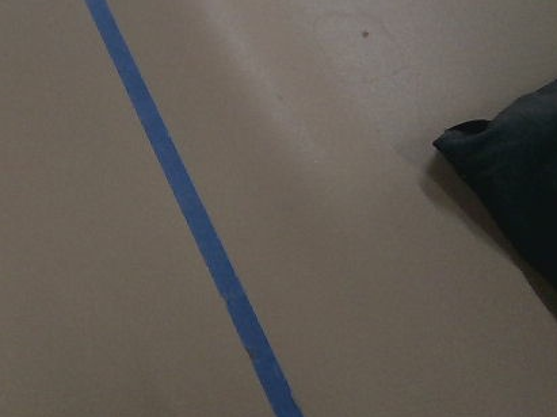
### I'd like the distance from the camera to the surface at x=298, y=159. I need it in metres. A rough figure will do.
0.30 m.

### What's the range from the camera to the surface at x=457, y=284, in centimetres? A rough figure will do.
28 cm.

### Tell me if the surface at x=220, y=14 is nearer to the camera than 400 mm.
Yes.

